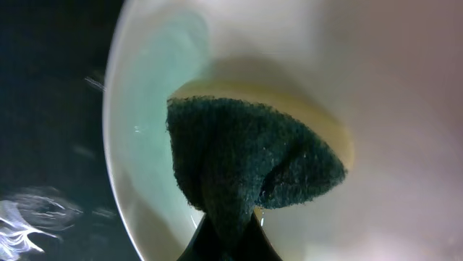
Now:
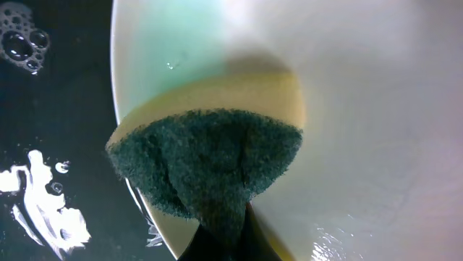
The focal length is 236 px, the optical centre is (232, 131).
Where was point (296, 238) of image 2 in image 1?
out of view
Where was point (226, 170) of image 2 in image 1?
moved
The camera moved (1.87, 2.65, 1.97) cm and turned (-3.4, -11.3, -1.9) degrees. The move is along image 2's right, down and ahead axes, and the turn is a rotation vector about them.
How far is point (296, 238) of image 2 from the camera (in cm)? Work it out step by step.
In image 1: out of view, so can't triangulate
Depth by eye ≈ 10.1 cm
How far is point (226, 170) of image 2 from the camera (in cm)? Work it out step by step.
In image 1: it moved, so can't triangulate
Depth by eye ≈ 7.3 cm
